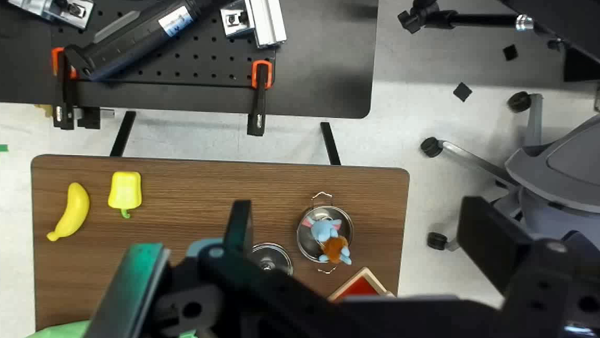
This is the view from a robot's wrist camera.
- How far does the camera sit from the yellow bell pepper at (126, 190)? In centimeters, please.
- about 60.1 cm
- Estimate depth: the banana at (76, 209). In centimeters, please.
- about 59.6 cm
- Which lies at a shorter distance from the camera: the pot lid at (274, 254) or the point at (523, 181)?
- the pot lid at (274, 254)
